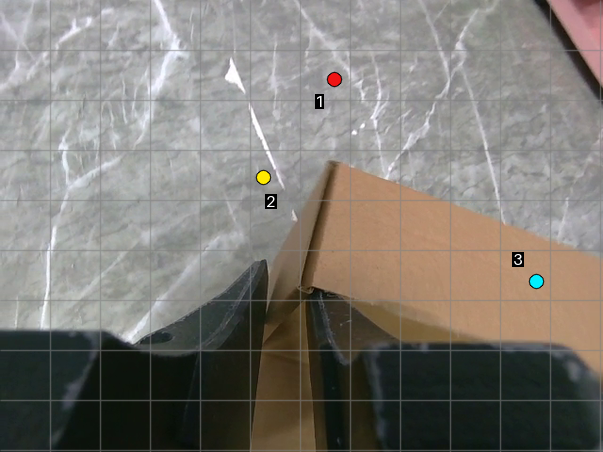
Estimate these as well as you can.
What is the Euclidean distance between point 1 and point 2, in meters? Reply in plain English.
Going straight from point 1 to point 2 covers 0.106 meters.
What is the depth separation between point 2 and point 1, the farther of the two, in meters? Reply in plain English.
With point 2 set to zero depth, point 1 sits at 0.051 meters.
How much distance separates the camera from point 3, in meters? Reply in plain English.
The camera is separated from point 3 by 0.130 meters.
